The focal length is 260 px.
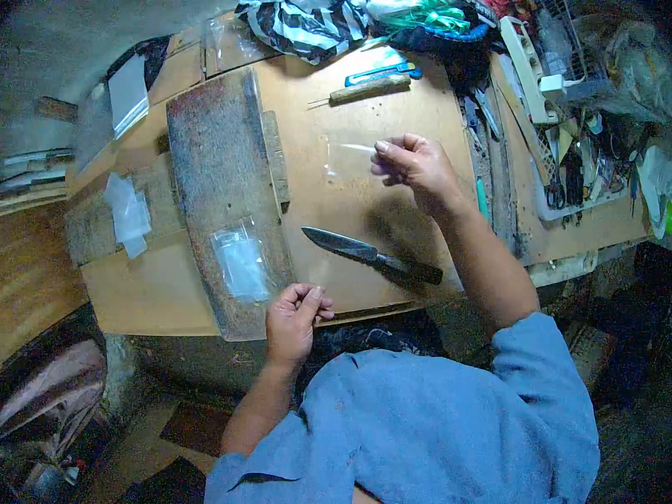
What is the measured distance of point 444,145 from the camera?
15.86 inches

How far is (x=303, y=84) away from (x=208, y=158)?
0.214 meters

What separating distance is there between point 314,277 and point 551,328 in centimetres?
39.7

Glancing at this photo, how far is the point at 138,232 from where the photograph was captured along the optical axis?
417 mm

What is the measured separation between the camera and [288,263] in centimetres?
42.4

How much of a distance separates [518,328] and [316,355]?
353 millimetres

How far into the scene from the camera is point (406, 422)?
0.213 metres

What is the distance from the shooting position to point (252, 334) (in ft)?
1.495

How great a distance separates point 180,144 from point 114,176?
230 millimetres

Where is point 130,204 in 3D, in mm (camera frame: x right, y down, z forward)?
(-418, -98, 400)

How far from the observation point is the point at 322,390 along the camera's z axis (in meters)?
0.316

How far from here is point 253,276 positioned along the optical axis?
16.37 inches

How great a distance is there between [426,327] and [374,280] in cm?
12.3

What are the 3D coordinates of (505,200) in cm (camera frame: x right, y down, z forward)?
(33.0, -9.9, 41.6)

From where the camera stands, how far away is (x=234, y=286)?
0.420m

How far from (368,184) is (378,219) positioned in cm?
6.0

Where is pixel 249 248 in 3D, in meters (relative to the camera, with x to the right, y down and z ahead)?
(-0.139, -0.005, 0.402)

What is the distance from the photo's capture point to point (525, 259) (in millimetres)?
431
